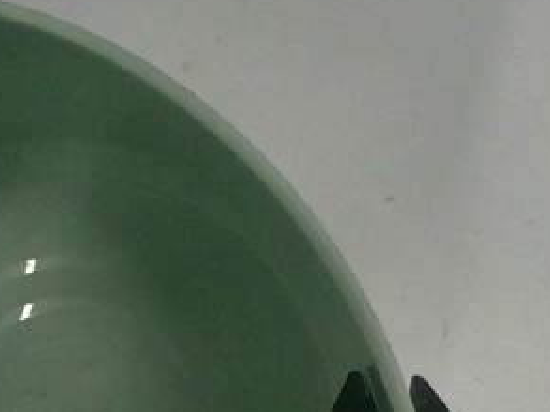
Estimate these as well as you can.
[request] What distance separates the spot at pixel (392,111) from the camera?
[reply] 203 mm
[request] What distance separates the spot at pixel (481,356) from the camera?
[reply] 184 mm
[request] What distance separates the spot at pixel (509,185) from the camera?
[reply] 201 mm
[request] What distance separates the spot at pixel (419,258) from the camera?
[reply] 190 mm
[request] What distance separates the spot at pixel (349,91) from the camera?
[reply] 203 mm
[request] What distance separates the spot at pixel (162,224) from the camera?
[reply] 115 mm
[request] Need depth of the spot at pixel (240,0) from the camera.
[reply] 206 mm
